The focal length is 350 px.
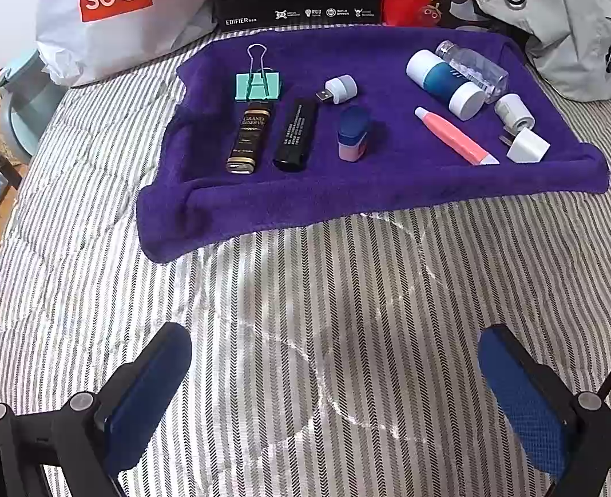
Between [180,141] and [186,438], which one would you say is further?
[180,141]

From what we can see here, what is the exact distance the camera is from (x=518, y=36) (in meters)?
0.332

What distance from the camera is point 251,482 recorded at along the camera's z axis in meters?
0.171

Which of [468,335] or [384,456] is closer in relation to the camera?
[384,456]

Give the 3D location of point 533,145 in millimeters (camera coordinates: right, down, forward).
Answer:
(187, -83, 236)

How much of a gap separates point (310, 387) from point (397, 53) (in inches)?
13.09

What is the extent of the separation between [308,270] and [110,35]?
1.137ft

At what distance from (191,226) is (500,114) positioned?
28.3 centimetres

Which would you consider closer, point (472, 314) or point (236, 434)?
point (236, 434)

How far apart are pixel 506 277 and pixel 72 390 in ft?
1.056

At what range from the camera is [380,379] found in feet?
0.644

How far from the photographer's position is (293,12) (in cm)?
36.8

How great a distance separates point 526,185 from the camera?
0.756 feet

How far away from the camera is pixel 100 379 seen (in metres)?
0.204

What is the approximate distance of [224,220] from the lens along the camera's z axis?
0.782ft

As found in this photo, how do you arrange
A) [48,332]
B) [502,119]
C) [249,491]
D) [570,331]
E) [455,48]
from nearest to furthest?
[249,491] → [570,331] → [48,332] → [502,119] → [455,48]

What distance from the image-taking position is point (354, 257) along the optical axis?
0.235 metres

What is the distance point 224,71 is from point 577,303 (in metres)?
0.375

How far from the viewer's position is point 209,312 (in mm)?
223

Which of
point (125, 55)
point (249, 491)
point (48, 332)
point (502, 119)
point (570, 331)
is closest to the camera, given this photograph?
point (249, 491)

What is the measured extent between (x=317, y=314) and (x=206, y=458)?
117 millimetres

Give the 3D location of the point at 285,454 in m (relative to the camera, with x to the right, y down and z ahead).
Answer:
(-0.014, 0.120, 0.179)

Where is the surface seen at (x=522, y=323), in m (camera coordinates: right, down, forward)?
(0.145, 0.053, 0.201)
